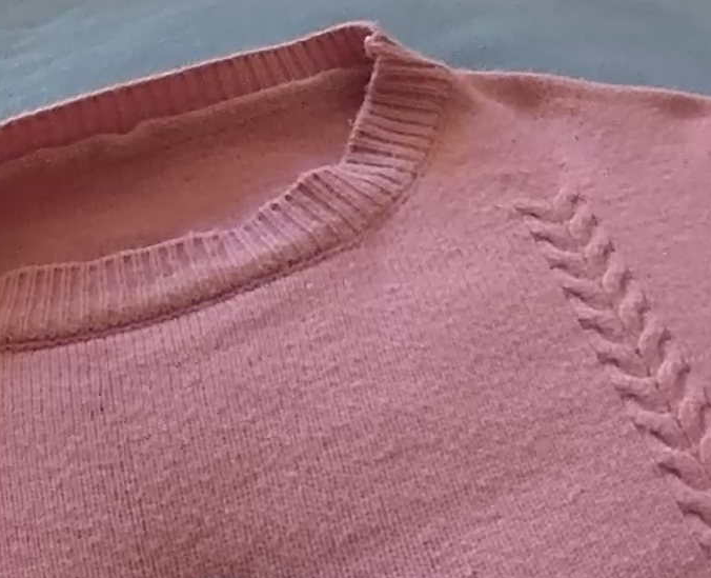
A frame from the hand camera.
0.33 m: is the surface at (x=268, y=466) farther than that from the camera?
No
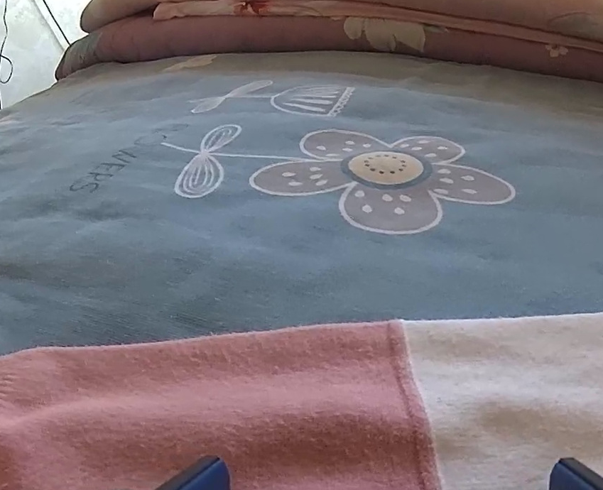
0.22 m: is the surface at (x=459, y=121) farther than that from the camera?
Yes
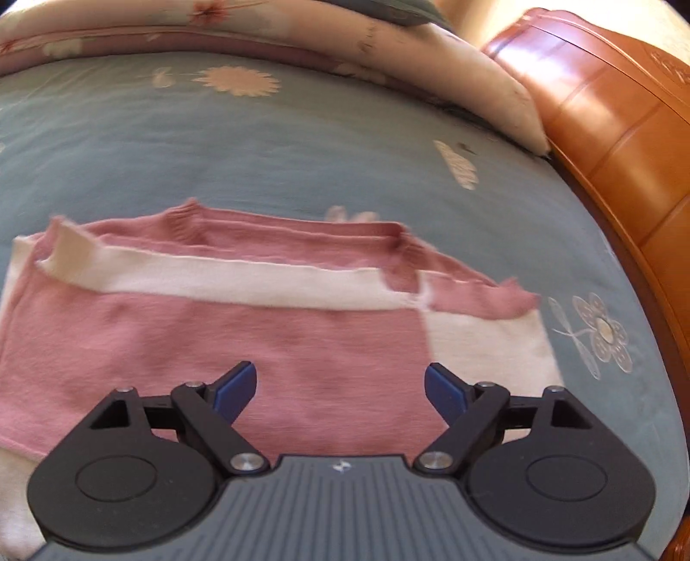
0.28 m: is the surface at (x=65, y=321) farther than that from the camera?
No
